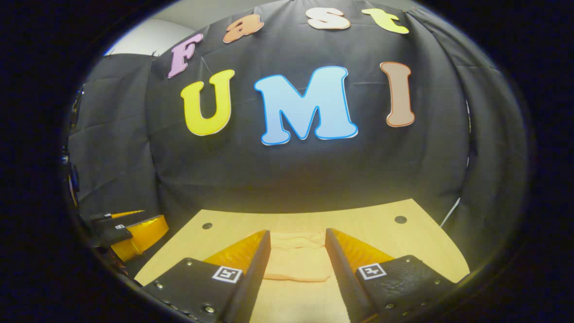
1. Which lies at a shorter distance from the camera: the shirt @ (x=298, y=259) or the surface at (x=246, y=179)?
the shirt @ (x=298, y=259)
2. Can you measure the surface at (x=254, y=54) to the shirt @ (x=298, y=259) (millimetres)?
929 mm
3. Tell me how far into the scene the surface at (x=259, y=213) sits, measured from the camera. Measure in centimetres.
73.3 cm
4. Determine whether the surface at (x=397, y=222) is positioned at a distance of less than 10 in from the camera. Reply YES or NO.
NO
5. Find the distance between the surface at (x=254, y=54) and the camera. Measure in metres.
0.533 m
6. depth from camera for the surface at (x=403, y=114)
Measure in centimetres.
47.2 cm
